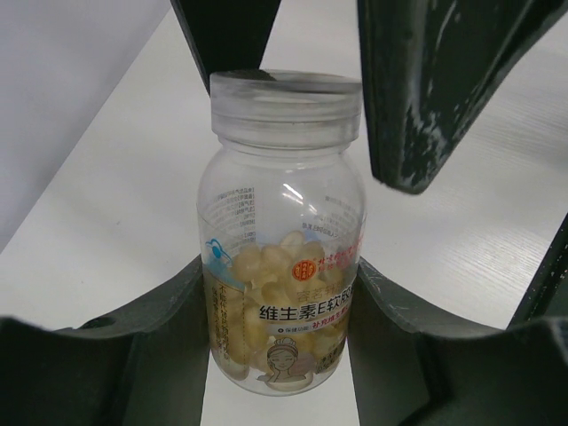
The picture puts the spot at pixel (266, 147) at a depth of 86 mm.
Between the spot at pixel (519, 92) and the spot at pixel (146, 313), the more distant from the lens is the spot at pixel (519, 92).
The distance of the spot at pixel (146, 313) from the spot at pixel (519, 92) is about 518 mm.
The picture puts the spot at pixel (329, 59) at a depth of 522 mm.
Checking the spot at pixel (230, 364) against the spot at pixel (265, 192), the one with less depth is the spot at pixel (265, 192).
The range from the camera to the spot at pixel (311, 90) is 79 mm.
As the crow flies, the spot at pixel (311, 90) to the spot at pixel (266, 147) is 17 mm.
